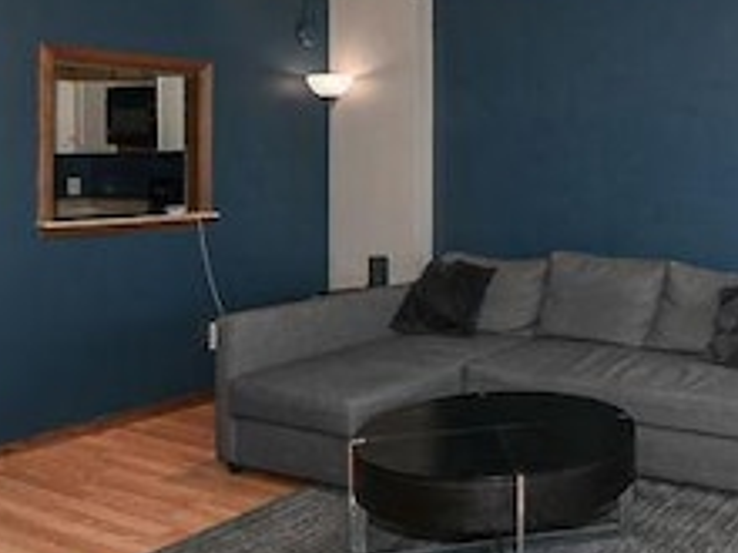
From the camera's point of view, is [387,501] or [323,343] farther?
[323,343]

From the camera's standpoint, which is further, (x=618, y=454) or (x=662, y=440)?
(x=662, y=440)

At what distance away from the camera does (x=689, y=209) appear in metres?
4.64

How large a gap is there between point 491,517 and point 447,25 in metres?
3.48

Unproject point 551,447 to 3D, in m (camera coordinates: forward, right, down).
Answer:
(3.10, 0.61, 0.56)

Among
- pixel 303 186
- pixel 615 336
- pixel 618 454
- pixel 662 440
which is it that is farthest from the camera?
pixel 303 186

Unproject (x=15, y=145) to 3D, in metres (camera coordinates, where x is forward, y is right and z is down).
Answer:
(4.89, -1.53, -0.64)

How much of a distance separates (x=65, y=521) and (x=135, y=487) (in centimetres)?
37

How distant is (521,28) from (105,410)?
2.93m

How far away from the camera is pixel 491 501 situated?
2889mm

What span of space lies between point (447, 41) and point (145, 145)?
210cm

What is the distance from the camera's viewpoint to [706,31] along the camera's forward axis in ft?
14.6

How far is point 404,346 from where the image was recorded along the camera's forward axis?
4629 mm

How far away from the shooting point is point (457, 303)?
4771 mm

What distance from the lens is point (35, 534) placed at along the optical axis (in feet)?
12.9

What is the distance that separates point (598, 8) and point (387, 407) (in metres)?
2.45

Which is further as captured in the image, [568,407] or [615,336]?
[615,336]

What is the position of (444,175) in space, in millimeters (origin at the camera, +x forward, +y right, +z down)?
(5714, 477, -611)

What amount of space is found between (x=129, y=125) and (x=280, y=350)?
109 inches

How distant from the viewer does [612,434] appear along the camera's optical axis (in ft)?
10.4

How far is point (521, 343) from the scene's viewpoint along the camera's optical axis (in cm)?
451

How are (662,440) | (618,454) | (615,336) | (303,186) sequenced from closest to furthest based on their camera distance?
1. (618,454)
2. (662,440)
3. (615,336)
4. (303,186)

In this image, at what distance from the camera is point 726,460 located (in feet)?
11.4
